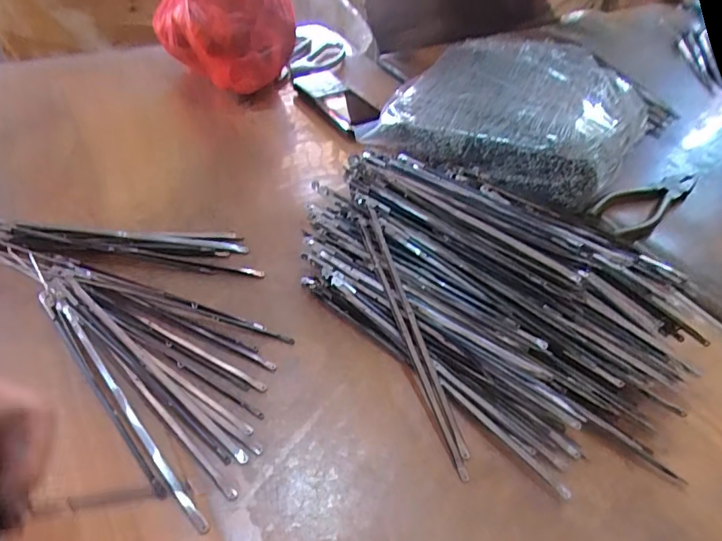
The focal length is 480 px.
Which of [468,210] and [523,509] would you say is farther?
[468,210]

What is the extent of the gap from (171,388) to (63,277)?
0.122 metres

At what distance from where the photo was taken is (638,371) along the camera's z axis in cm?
30.6

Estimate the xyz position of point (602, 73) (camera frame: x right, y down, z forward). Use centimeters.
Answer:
(26.1, -21.3, 51.6)

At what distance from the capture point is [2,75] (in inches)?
22.48

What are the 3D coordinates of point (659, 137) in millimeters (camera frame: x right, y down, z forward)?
(348, -155, 555)

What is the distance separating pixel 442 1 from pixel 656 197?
0.461 meters

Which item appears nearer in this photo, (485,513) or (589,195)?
(485,513)

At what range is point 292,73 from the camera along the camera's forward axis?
607mm

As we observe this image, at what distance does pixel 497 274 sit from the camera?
0.327 m

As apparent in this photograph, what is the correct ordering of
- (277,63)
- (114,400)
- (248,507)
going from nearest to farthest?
1. (248,507)
2. (114,400)
3. (277,63)

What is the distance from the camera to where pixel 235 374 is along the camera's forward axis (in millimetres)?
299

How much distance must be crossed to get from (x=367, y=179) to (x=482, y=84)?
21.1 cm

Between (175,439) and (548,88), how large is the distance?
0.472 meters

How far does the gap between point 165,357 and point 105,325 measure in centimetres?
4.9

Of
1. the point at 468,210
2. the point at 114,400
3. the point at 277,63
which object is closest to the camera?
the point at 114,400

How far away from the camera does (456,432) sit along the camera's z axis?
0.938 feet

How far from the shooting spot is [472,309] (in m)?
0.317

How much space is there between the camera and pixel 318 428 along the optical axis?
0.279 meters

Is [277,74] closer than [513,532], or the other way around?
[513,532]

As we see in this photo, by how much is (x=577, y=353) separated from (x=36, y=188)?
0.462 meters

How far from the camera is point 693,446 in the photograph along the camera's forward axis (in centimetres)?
29.5

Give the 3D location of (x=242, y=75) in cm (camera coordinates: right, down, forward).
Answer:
(-13.8, -22.7, 55.6)
